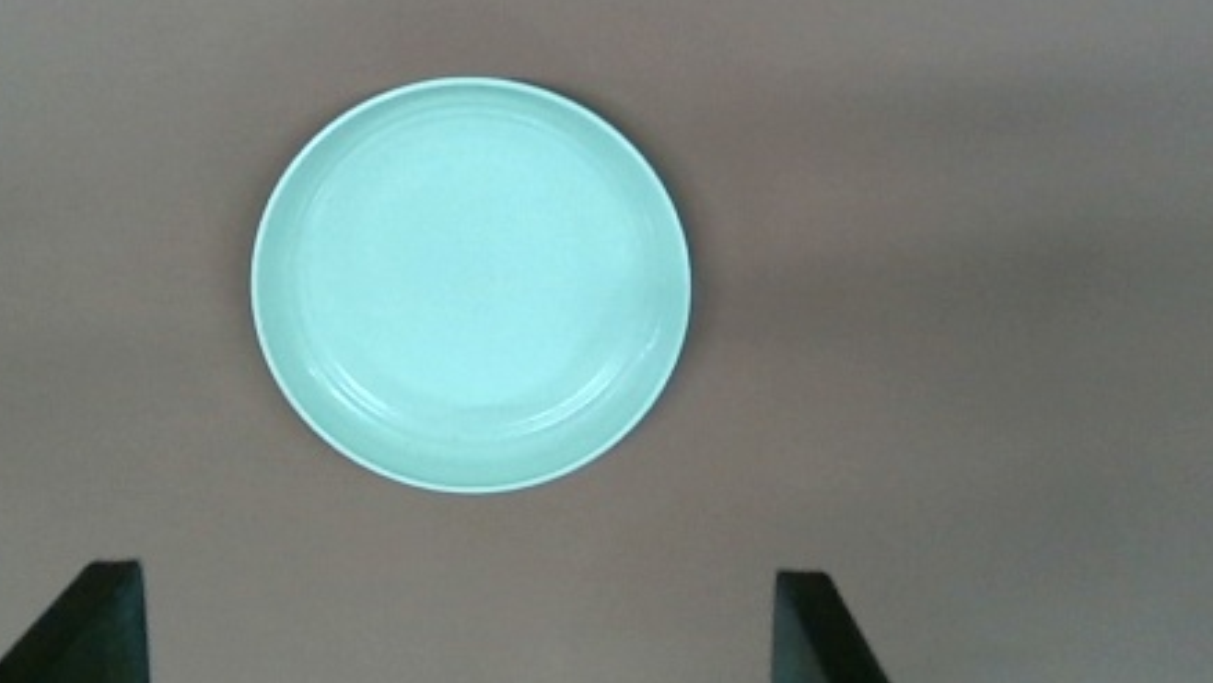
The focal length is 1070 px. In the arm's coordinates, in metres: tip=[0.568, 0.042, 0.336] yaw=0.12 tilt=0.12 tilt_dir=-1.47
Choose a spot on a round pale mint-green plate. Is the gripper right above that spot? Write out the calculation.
Round pale mint-green plate: pixel (473, 283)
Going straight down, the gripper lands at: (510, 165)
Offset right in the image ≈ -0.018 m
Offset up in the image ≈ -0.056 m
Image right, in the arm's axes = (cos(yaw), sin(yaw)) = (cos(0.12), sin(0.12)) = (0.993, 0.120)
Image up, in the arm's axes = (-sin(yaw), cos(yaw)) = (-0.120, 0.993)
Move = offset right * image right + offset up * image up = -0.018 * (0.993, 0.120) + (-0.056) * (-0.120, 0.993) = (-0.011, -0.058) m
Goal = tip + move = (0.568, 0.042) + (-0.011, -0.058) = (0.557, -0.016) m
Length of the move = sqrt((-0.011)^2 + (-0.058)^2) = 0.059 m
Lined up (within 0.02 m)? 0.059 >= 0.02, so no
